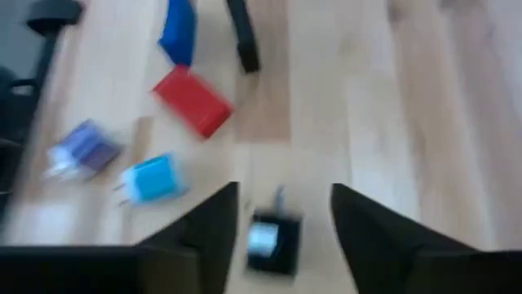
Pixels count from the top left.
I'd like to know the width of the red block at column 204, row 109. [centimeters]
3.3 centimeters

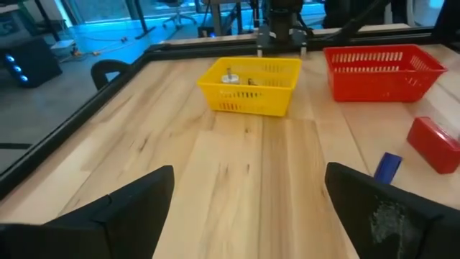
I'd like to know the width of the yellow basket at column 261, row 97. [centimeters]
15.5 centimeters

